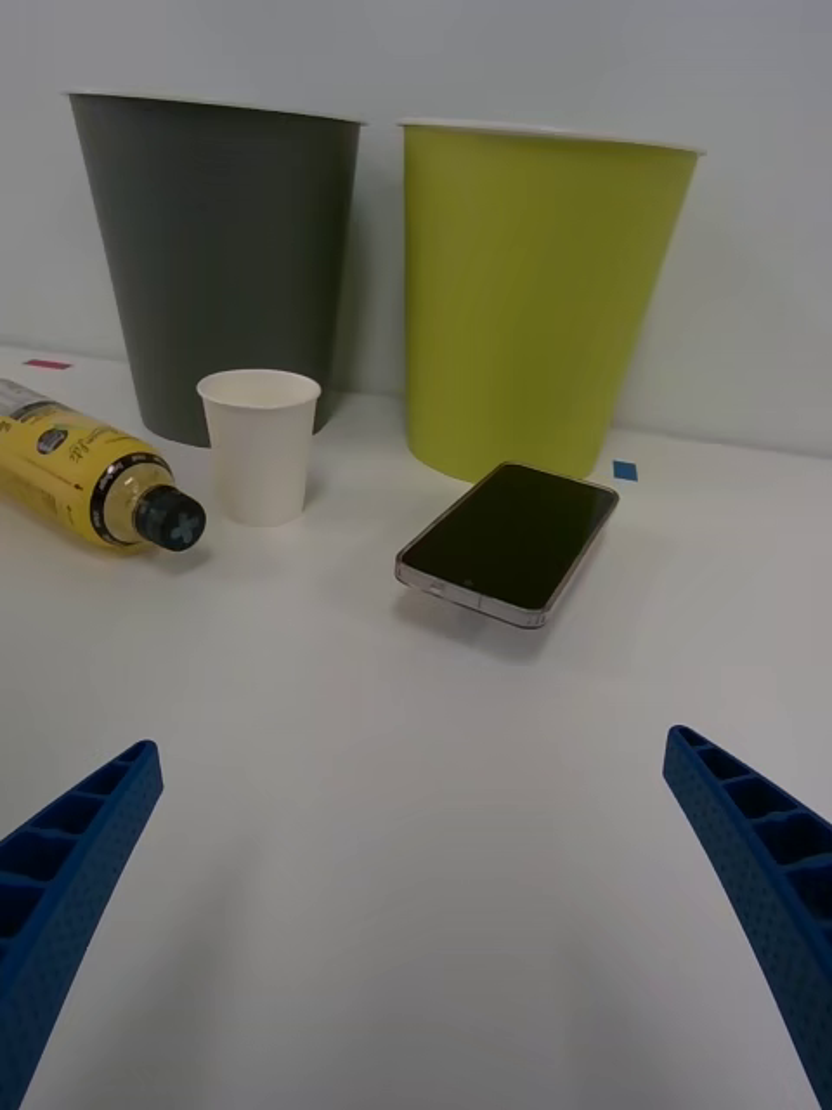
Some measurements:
To shift a zoomed-in viewing window from the white paper cup at [260, 437] over to the phone at [515, 545], would the window move right or left?
Answer: right
If the camera photo were rotated 180 degrees, which side of the phone at [515, 545] would the white paper cup at [260, 437] appear on: right or left?
Answer: right
To move the gray bin at [203, 236] toward the frame edge it is already nearest, should the wrist yaw left or right?
Answer: right
